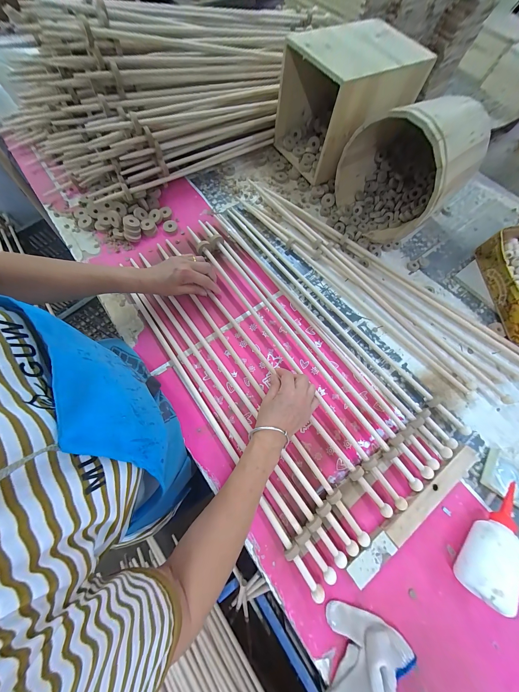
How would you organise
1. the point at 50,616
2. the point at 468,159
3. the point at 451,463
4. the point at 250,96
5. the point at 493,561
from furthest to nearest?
the point at 250,96, the point at 468,159, the point at 451,463, the point at 493,561, the point at 50,616

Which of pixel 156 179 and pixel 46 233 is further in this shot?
pixel 46 233

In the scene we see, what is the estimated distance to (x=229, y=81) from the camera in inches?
21.80

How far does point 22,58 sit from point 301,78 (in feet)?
2.17

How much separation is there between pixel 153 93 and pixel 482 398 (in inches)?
37.84

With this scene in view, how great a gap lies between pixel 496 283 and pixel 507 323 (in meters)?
0.09

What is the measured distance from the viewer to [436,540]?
14.38 inches

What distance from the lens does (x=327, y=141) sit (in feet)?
1.70

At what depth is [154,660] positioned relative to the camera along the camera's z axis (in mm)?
194

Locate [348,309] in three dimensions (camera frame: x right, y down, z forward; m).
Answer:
(0.200, -0.082, 0.506)

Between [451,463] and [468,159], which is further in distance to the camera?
[468,159]

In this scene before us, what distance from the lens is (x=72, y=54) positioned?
0.47 meters

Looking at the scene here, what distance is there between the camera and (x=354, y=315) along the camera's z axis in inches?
19.71

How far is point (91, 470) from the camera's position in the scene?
0.19m

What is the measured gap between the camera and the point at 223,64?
519 millimetres

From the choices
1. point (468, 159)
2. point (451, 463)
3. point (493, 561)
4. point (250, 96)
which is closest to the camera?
point (493, 561)

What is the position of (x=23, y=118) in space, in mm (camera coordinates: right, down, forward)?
(-608, -587, 578)

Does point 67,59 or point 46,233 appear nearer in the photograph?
point 67,59

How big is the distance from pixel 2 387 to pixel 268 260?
1.612 feet

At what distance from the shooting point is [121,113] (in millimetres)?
479

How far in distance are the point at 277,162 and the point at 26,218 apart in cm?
96.6

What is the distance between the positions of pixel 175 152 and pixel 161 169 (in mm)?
59

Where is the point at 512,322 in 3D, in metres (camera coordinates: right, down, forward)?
(0.526, -0.049, 0.467)
